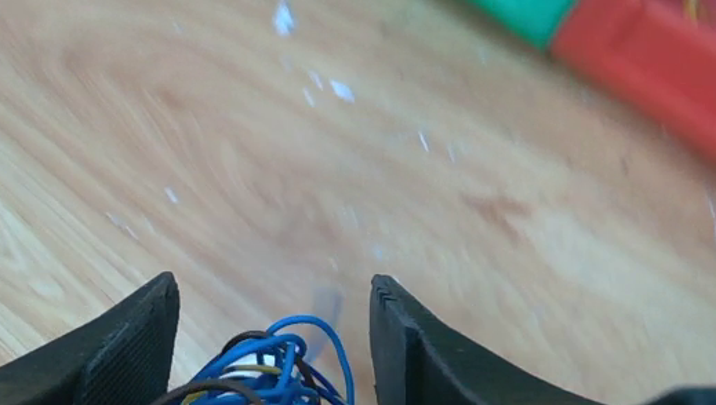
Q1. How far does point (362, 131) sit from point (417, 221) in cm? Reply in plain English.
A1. Close to 4.1 centimetres.

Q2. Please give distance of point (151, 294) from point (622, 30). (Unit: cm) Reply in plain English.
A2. Best guess: 15.5 centimetres.

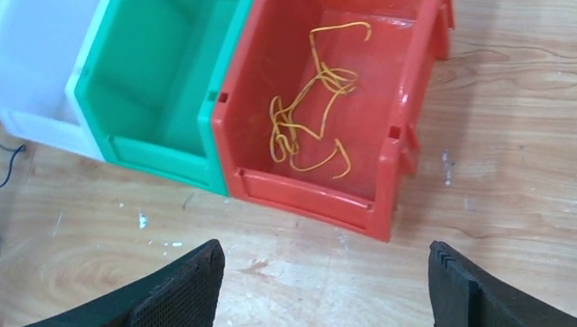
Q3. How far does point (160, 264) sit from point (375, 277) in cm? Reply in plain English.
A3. Close to 17.9 centimetres.

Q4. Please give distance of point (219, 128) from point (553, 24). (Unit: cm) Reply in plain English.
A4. Best guess: 23.9 centimetres.

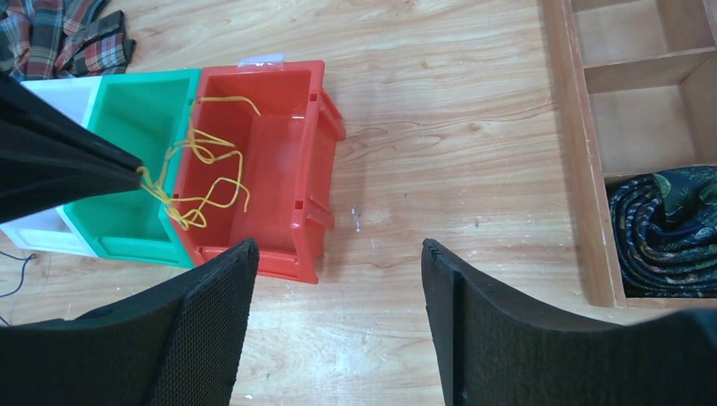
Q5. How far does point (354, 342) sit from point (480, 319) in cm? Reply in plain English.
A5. Close to 25.2 centimetres.

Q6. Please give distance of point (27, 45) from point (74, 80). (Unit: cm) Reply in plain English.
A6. Best guess: 21.1 centimetres.

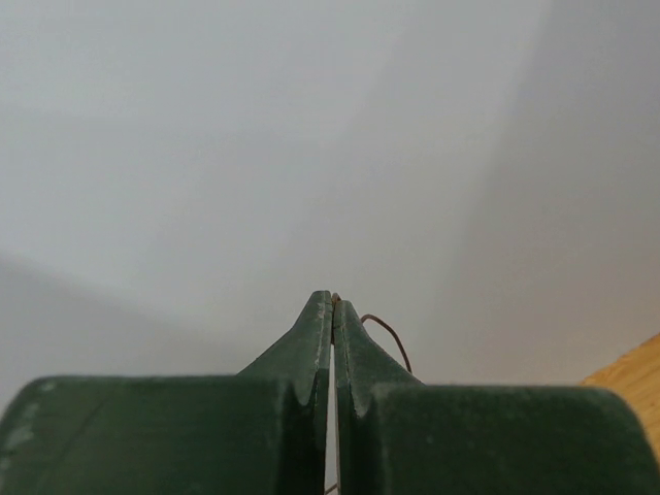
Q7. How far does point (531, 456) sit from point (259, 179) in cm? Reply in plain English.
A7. Close to 47.4 centimetres.

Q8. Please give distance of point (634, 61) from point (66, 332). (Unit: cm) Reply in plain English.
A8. Best guess: 75.0 centimetres.

